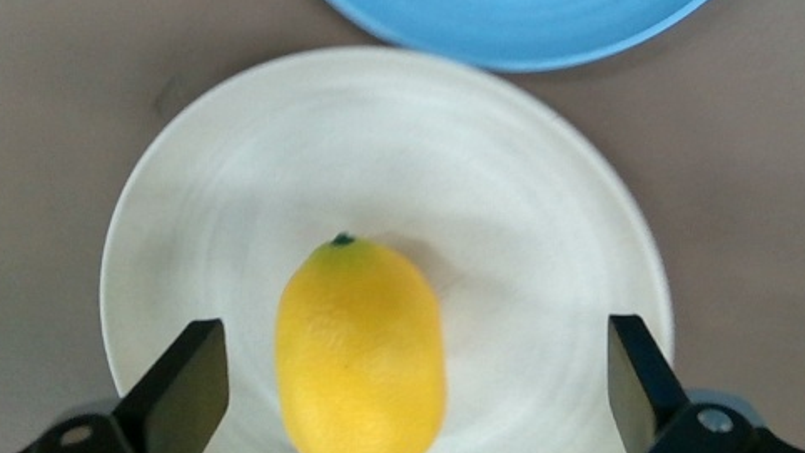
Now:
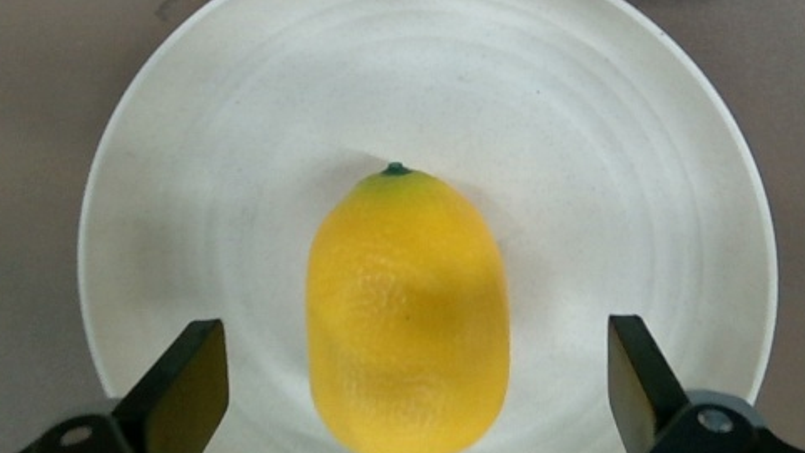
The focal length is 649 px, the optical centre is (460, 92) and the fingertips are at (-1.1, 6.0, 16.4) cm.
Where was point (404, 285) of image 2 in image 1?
[345, 339]
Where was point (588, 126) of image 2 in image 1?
[513, 187]
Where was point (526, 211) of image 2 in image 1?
[467, 259]
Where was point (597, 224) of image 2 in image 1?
[527, 268]
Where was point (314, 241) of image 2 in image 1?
[282, 296]
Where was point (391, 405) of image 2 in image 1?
[342, 433]
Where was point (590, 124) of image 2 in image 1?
[514, 186]
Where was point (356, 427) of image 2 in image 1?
[314, 450]
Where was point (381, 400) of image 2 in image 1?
[332, 429]
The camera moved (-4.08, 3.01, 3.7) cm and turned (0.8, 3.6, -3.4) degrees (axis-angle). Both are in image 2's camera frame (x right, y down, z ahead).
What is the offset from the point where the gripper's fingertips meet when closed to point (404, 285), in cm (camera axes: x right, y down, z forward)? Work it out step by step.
In image 1: (345, 339)
Lens distortion: small
Corrected for the turn = (345, 339) rotated by (-0.8, -3.6, 3.4) degrees = (287, 344)
Shift in x = 287 − 404 = -117 px
Pixels from centre = 287 − 460 = -173 px
Depth = (focal length × move right − pixels from centre × move ahead) ÷ shift = (649 × (-4.08) − (-173) × 3.7) ÷ (-117) = (-2647.92 − (-640.1)) ÷ (-117) = -2007.82 ÷ (-117) = 17.2 cm
Right of the camera = (x − centre x) × depth ÷ focal length = (404 − 460) × 17.2 ÷ 649 = -1.5 cm
Down from the camera = (y − centre y) × depth ÷ focal length = (285 − 92) × 17.2 ÷ 649 = 5.1 cm
Offset = (right, down, depth) − fingertips = (-1.5, 5.1, 17.2) − (-1.1, 6.0, 16.4) = (-0.4, -0.9, 0.8) cm
Between the fingers? maybe
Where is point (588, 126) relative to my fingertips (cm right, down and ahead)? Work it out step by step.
In image 1: (513, 187)
Lens distortion: small
Corrected for the turn = (513, 187) rotated by (-0.8, -3.6, 3.4) degrees = (466, 198)
Shift in x = 466 − 588 = -122 px
Pixels from centre = 466 − 460 = 6 px
Depth = (focal length × move right − pixels from centre × move ahead) ÷ shift = (649 × (-4.08) − 6 × 3.7) ÷ (-122) = (-2647.92 − 22.2) ÷ (-122) = -2670.12 ÷ (-122) = 21.9 cm
Right of the camera = (x − centre x) × depth ÷ focal length = (588 − 460) × 21.9 ÷ 649 = 4.3 cm
Down from the camera = (y − centre y) × depth ÷ focal length = (126 − 92) × 21.9 ÷ 649 = 1.1 cm
Offset = (right, down, depth) − fingertips = (4.3, 1.1, 21.9) − (-1.1, 6.0, 16.4) = (5.4, -4.9, 5.5) cm
Between the fingers? no
